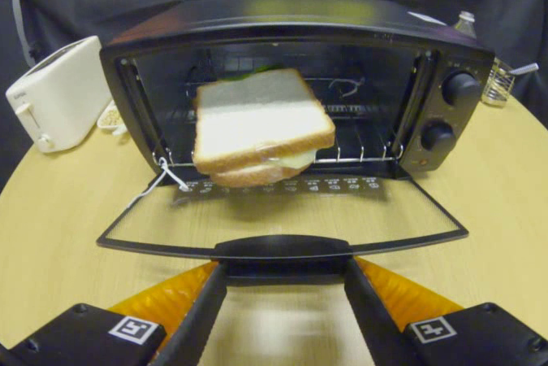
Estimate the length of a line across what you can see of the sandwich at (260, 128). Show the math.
Actual size ≈ 11.0 cm
Edge pixels: (194, 143), (327, 114)
Apparent size = √((327 − 194)² + (143 − 114)²) = 136 px
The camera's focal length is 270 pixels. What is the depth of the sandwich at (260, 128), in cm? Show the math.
Depth = focal length × actual size ÷ apparent size = 270 × 11.0 ÷ 136 = 21.8 cm
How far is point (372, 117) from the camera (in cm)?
32.0
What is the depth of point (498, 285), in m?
0.184
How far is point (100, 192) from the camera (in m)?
0.285
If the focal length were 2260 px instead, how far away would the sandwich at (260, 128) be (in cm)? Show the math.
Depth = focal length × actual size ÷ apparent size = 2260 × 11.0 ÷ 136 = 182.8 cm
